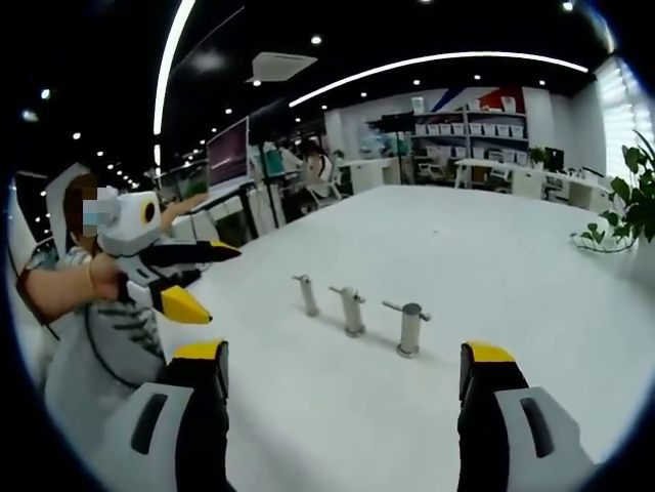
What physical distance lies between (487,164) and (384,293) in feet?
10.695

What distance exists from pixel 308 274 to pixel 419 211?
438 mm

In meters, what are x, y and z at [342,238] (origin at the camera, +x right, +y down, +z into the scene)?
(0.011, -0.031, 0.552)

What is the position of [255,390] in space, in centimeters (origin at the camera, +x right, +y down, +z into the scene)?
(-9.2, 15.4, 19.2)

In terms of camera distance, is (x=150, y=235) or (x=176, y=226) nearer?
(x=150, y=235)

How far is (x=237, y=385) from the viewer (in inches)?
7.71

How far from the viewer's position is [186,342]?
0.260m

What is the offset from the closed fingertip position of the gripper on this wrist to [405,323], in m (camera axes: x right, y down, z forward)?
(0.062, 0.009, 0.072)

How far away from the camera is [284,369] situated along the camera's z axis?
0.218 m

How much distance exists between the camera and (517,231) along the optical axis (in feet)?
1.396

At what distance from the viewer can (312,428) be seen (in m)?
0.149

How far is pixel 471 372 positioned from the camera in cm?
6.8

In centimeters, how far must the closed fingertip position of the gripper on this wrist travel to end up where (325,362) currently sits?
11.9

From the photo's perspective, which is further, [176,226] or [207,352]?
[176,226]

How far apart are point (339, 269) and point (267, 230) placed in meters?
1.893

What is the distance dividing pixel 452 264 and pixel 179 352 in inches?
15.80

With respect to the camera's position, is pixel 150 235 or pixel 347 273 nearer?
pixel 150 235

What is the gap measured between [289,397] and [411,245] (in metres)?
0.379

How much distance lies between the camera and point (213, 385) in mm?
63

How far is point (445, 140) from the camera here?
163.56 inches

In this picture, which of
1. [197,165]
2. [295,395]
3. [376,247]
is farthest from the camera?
[197,165]

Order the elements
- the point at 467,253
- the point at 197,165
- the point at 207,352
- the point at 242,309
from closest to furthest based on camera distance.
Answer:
the point at 207,352 → the point at 242,309 → the point at 467,253 → the point at 197,165

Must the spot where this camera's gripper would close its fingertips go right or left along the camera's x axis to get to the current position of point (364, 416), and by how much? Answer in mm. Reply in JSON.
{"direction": "right", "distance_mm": 21}

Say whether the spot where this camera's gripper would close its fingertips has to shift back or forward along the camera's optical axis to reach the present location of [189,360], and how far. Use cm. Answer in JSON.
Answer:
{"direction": "back", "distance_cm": 5.4}

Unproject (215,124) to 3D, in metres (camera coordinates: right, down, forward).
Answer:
(-2.942, -3.018, 3.964)

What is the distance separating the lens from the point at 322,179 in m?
2.355

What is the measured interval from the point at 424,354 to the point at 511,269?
25.2 centimetres
